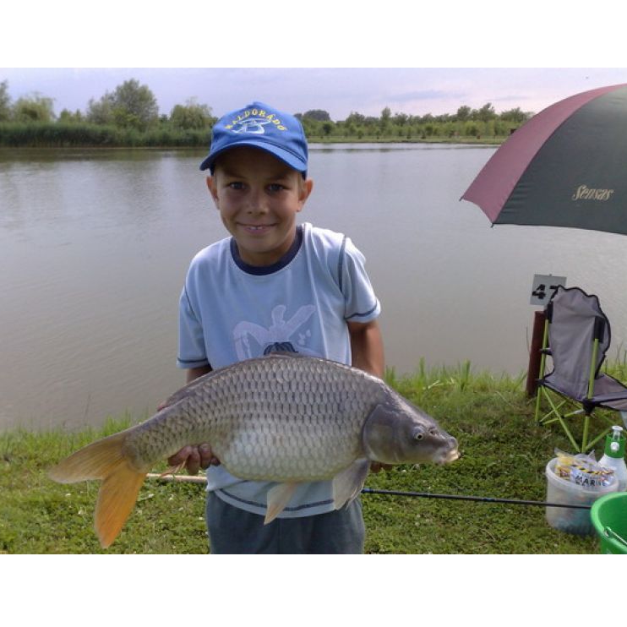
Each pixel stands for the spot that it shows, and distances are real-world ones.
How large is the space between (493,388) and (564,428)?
732mm

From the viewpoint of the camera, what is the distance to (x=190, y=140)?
14.3 metres

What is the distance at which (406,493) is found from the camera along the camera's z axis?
203 centimetres

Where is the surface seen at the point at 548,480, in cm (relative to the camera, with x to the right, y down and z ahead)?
(90, 64, 223)

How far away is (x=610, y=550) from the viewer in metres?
1.58

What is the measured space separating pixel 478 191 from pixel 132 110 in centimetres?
1420

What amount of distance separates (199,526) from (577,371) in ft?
5.96

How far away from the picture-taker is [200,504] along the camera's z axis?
7.39 ft

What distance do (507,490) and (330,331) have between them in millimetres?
1592

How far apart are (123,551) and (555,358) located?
2.10 meters

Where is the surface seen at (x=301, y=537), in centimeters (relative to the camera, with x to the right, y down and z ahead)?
(-3, 47, 123)

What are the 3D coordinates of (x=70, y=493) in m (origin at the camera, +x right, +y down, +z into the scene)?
(-0.96, 0.71, 2.28)

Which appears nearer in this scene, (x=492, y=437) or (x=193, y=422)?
(x=193, y=422)

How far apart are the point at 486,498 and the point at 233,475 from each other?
1.17m

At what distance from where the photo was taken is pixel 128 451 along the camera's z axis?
109cm

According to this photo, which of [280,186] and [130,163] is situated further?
[130,163]

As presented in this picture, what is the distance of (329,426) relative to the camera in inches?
43.0

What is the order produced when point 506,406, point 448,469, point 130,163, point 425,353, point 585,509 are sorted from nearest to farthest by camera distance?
point 585,509
point 448,469
point 506,406
point 425,353
point 130,163

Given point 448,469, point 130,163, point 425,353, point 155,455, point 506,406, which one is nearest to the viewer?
point 155,455

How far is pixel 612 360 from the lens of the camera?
404 cm

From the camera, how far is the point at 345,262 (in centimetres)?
120

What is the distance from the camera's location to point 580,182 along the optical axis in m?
2.58
